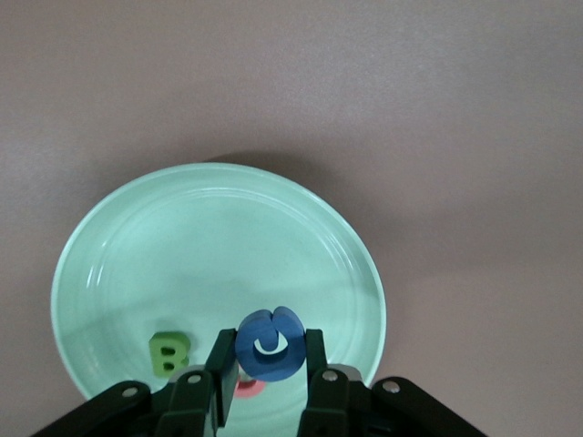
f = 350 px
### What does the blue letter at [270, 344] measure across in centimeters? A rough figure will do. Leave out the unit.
3

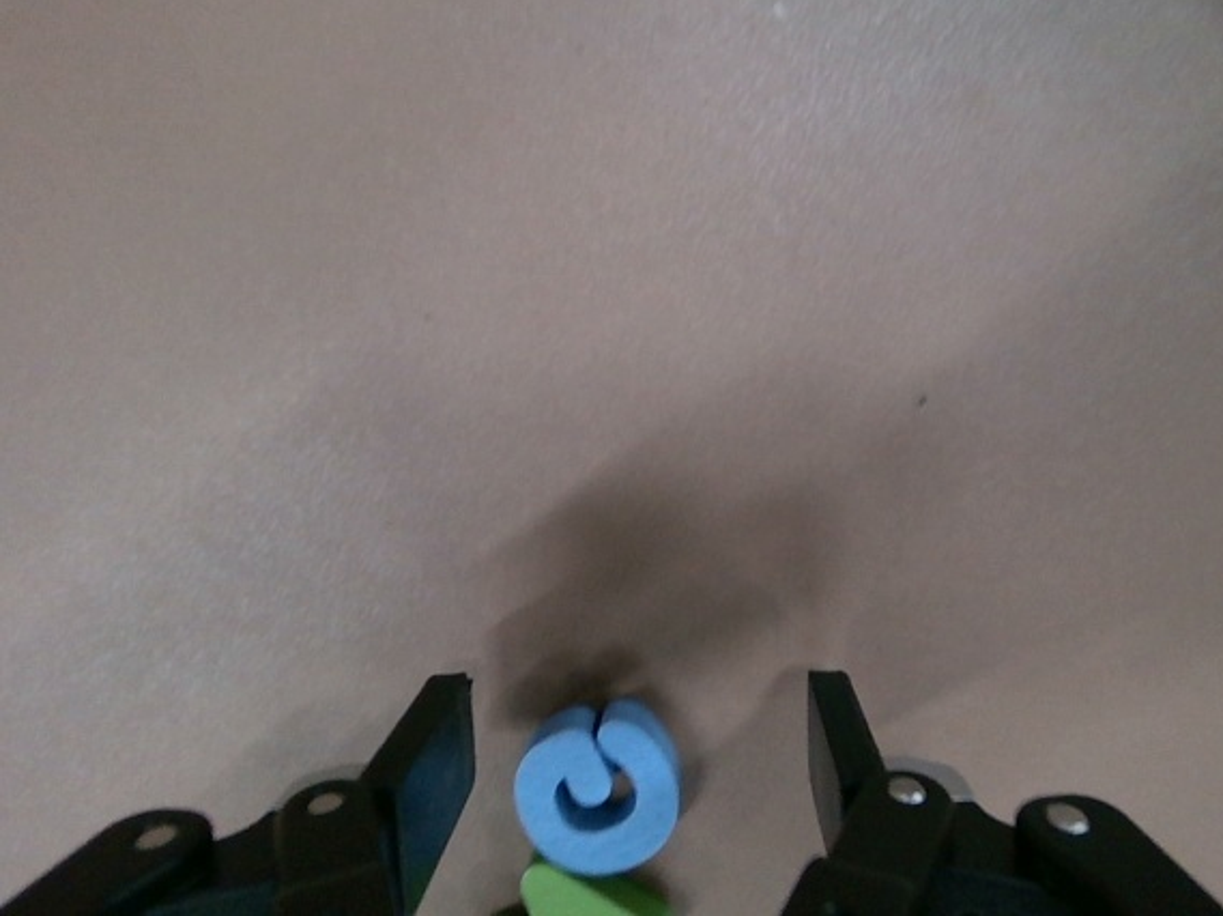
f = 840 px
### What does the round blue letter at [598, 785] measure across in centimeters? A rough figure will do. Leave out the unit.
3

